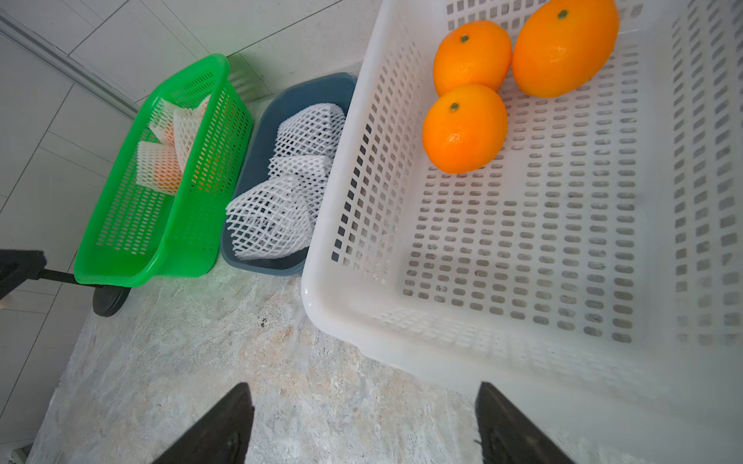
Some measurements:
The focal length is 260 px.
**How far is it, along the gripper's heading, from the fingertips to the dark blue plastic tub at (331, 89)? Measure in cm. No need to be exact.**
The dark blue plastic tub at (331, 89) is 33 centimeters ahead.

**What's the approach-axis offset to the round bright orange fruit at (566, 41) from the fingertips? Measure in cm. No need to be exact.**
Around 20 centimeters to go.

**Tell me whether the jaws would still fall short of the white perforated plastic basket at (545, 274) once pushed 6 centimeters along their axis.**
yes

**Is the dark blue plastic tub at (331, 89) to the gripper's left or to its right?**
I'm going with left.

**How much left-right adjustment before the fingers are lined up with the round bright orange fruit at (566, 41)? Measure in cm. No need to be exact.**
17 centimeters to the right or so.

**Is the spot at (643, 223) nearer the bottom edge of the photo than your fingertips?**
No.

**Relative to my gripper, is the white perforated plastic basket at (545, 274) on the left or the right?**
The white perforated plastic basket at (545, 274)? right.

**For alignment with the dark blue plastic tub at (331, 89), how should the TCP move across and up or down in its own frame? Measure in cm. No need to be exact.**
The sideways and vertical offset from the gripper's axis to the dark blue plastic tub at (331, 89) is 4 centimeters to the left and 11 centimeters up.

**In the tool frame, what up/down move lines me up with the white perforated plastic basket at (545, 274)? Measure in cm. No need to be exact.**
For the arm to point straight at the white perforated plastic basket at (545, 274), its up/down shift in the tool frame is 3 centimeters down.

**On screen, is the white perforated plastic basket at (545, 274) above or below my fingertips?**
In the 2D image, the white perforated plastic basket at (545, 274) is above the fingertips.

